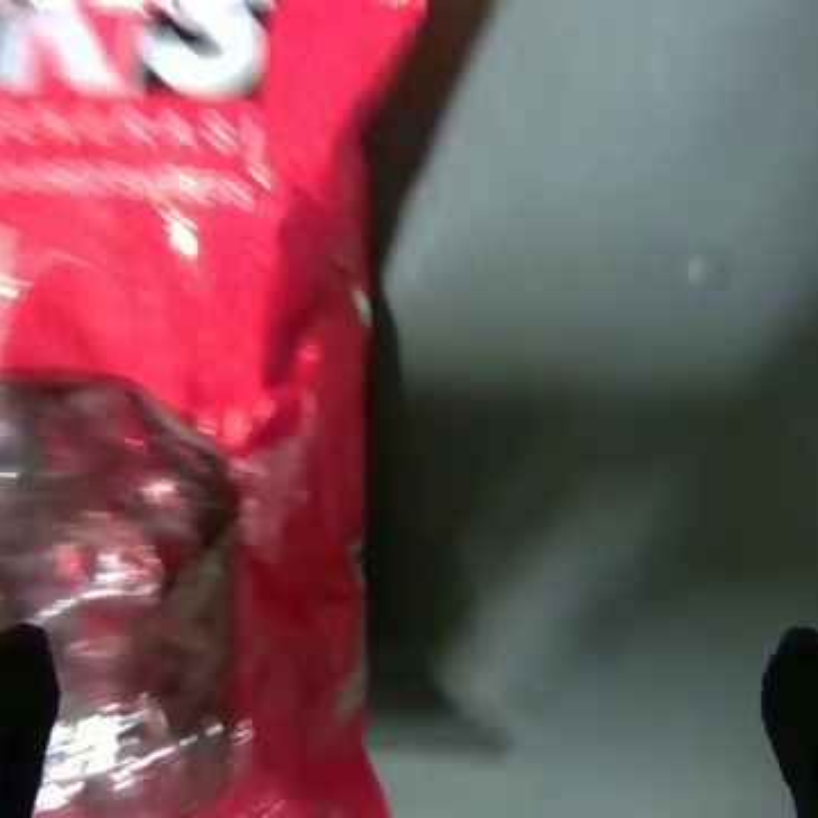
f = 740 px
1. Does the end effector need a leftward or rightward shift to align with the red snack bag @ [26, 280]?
left
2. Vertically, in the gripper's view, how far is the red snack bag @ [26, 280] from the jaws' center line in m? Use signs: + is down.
-0.045
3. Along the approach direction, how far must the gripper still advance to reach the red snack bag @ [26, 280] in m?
0.025
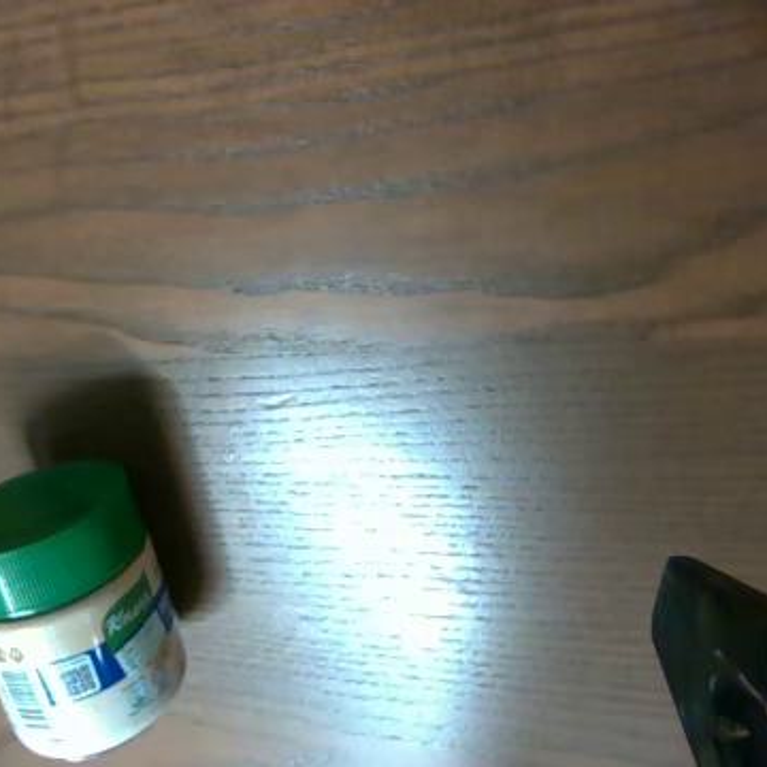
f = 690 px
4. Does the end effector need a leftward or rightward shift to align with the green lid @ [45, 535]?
left
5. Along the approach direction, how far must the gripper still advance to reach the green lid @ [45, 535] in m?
0.100
